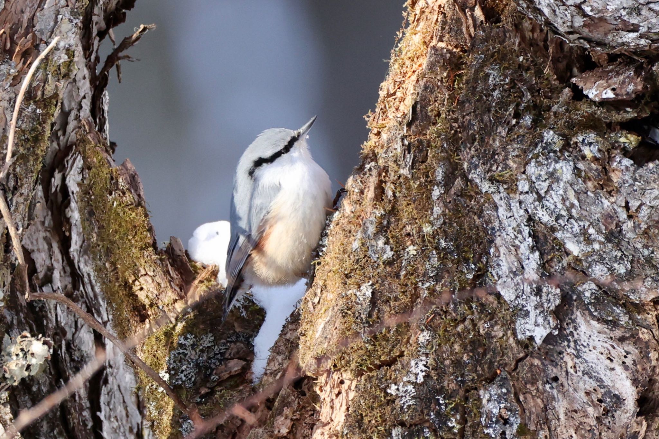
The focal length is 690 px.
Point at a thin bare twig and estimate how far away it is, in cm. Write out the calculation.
Position in the image: (120, 347)
Edges: (31, 293), (199, 418)
Size in pixels = √((199 - 31)² + (418 - 293)²) = 209 px
Physical size ≈ 10.3 cm
Depth = focal length × physical size / size in pixels = 690 × 10.3 / 209 = 34.0 cm
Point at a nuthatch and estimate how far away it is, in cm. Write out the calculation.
Position in the image: (274, 210)
Edges: (225, 317), (311, 118)
Size in pixels = √((311 - 225)² + (317 - 118)²) = 217 px
Physical size ≈ 13.0 cm
Depth = focal length × physical size / size in pixels = 690 × 13.0 / 217 = 41.3 cm
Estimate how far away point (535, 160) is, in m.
0.293
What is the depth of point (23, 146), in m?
0.354
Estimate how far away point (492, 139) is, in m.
0.304
